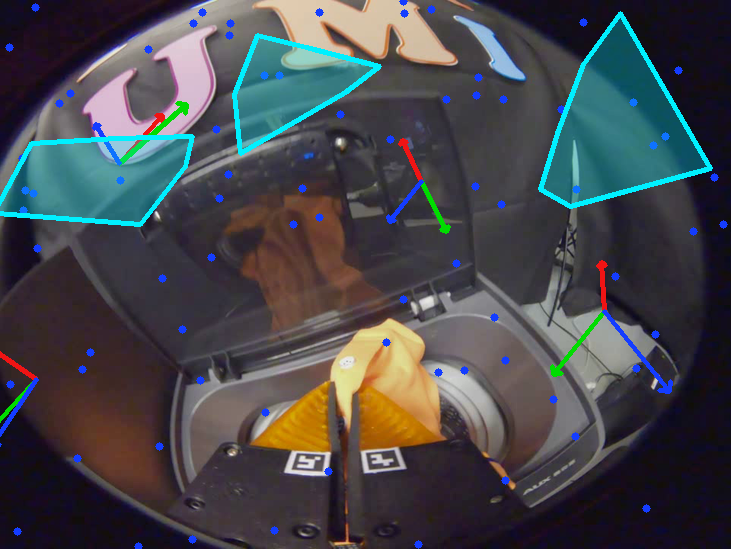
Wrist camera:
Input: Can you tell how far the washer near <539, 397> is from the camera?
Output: 0.148 m
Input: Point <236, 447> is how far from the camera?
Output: 0.055 m
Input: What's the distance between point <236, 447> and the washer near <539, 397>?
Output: 0.220 m
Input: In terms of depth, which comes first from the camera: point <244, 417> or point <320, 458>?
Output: point <320, 458>
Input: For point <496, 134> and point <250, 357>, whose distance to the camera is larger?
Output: point <496, 134>
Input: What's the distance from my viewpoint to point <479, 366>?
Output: 0.235 m
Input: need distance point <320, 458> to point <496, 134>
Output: 0.584 m
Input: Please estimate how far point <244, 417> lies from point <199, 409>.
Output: 0.054 m
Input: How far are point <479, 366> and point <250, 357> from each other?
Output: 0.251 m
